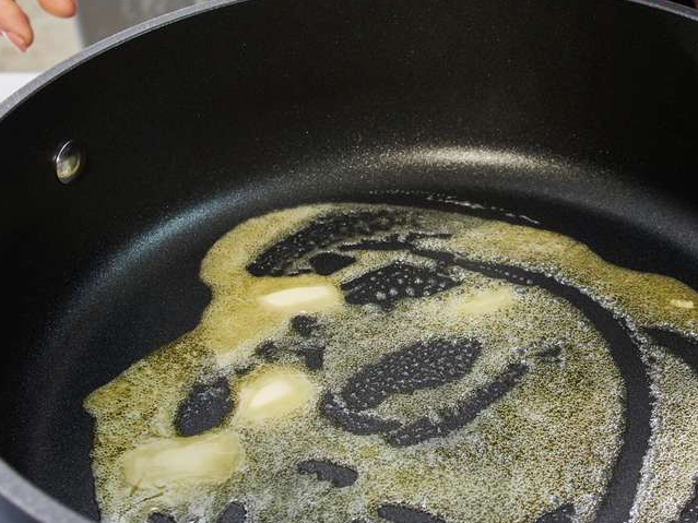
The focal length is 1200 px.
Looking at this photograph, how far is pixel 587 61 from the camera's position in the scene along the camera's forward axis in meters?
0.64

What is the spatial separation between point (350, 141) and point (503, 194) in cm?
9

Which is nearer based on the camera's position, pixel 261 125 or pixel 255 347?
pixel 255 347

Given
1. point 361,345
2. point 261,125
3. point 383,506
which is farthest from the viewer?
point 261,125

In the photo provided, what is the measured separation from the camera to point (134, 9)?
4.51ft

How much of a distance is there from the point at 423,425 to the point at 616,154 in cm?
23

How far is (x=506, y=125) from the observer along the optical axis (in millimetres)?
693

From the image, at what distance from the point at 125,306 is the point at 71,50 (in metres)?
1.73

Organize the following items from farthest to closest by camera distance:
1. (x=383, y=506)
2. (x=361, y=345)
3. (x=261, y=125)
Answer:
(x=261, y=125), (x=361, y=345), (x=383, y=506)

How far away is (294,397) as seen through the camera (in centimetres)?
54

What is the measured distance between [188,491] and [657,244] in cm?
29

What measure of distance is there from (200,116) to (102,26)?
2.56 feet

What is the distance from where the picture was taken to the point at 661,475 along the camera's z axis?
19.4 inches

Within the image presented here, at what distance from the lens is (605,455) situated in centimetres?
50

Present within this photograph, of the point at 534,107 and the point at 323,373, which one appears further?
the point at 534,107

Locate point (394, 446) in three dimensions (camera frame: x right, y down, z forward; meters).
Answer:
(0.02, 0.08, 0.52)

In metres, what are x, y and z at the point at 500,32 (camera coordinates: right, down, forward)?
(0.08, -0.13, 0.65)

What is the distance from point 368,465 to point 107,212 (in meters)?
0.22

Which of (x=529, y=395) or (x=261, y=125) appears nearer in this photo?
(x=529, y=395)

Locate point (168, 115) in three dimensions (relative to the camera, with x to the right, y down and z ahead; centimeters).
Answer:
(-9, -8, 64)

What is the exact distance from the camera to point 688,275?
0.62 meters

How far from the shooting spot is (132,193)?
2.13ft

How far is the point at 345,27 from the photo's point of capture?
65cm
